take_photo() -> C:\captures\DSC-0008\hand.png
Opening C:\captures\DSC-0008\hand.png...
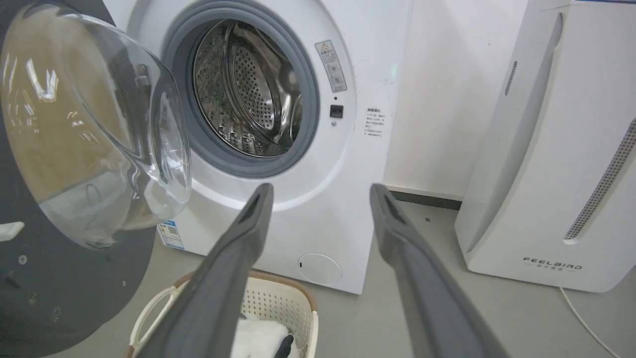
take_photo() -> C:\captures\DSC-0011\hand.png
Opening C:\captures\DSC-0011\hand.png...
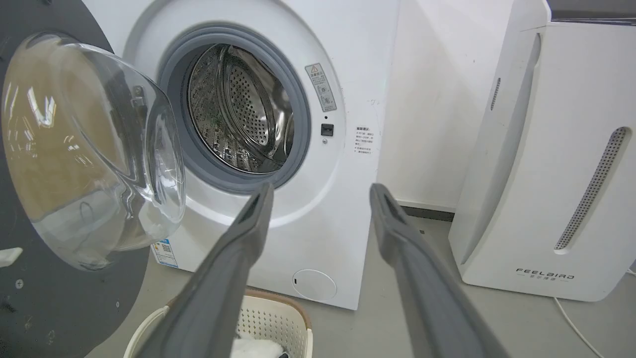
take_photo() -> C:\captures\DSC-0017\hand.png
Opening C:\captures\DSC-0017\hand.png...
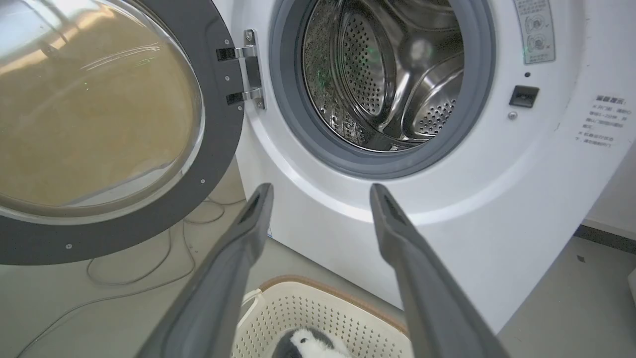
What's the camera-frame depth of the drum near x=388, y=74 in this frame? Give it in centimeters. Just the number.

68.6

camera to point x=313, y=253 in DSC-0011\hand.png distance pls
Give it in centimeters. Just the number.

55.9

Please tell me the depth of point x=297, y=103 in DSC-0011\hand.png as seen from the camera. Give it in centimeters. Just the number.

43.3

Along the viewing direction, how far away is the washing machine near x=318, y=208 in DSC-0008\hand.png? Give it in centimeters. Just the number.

51.8

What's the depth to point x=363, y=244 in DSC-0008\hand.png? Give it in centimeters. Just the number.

53.3

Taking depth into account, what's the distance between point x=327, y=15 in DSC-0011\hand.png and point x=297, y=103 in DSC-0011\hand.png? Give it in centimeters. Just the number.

14.1

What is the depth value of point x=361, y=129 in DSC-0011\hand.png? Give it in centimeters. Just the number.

41.0

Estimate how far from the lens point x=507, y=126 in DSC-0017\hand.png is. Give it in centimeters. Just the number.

27.5

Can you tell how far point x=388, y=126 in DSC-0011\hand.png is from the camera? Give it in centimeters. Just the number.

88.2

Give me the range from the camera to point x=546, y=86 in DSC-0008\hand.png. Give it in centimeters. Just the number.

46.1

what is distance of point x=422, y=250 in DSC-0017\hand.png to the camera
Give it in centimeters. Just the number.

7.5

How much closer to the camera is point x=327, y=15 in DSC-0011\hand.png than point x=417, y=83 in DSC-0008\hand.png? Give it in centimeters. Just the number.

45.1

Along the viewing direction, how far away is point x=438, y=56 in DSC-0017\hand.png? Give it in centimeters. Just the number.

59.6

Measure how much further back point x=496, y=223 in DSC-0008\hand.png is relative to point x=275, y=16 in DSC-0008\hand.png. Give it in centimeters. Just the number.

21.7

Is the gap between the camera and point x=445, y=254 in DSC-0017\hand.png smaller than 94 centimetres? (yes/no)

Yes

